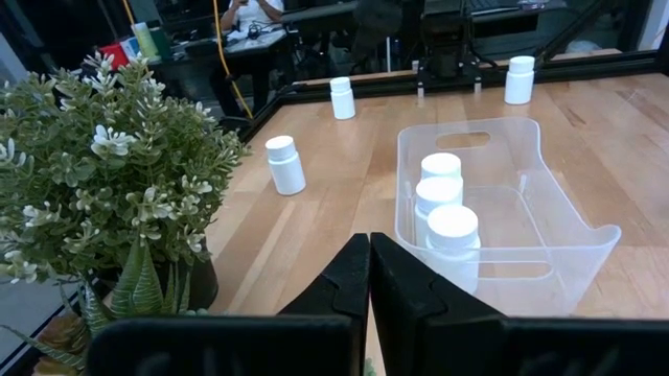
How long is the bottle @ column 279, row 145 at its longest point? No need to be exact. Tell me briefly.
3 in, roughly.
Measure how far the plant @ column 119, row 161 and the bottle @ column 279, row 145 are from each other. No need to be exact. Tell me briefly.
I'd say 9 in.
